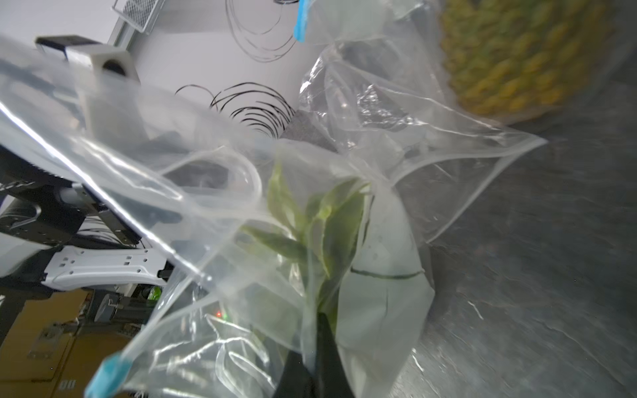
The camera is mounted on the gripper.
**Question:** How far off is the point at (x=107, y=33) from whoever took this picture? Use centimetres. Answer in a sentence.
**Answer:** The range from the camera to the point at (x=107, y=33) is 46.7 cm.

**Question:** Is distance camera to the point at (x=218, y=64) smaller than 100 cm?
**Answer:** yes

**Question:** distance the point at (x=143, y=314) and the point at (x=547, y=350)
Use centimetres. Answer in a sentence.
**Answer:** The distance separating the point at (x=143, y=314) and the point at (x=547, y=350) is roughly 89.2 cm.

